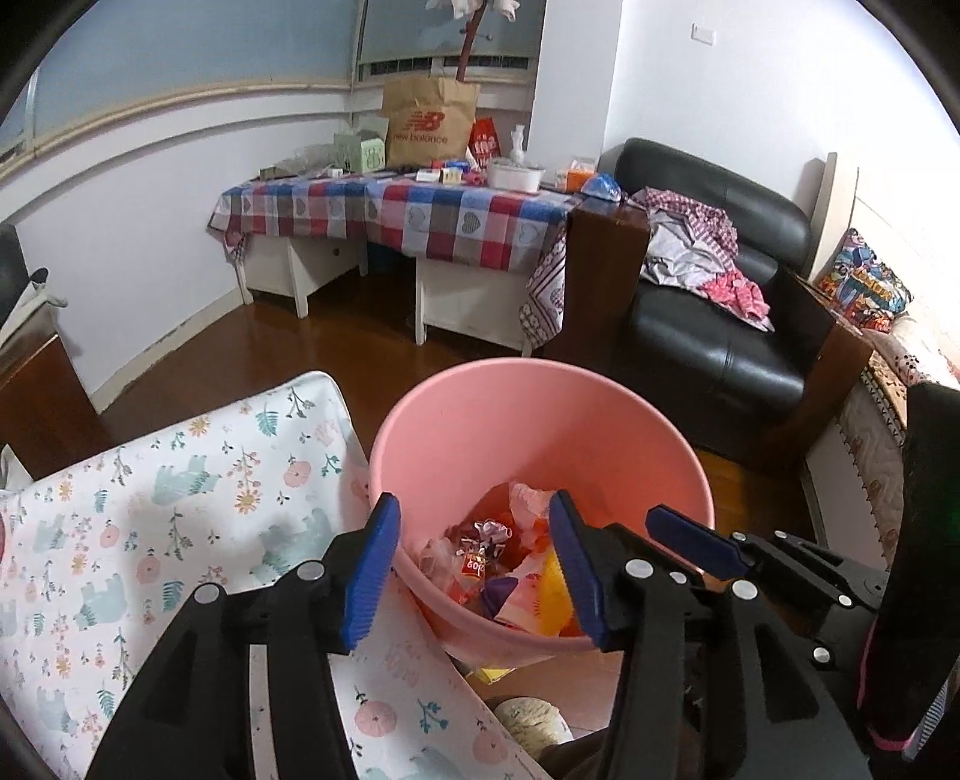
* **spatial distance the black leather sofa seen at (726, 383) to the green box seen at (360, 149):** 1339 millimeters
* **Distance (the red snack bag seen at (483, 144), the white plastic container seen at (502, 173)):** 545 millimeters
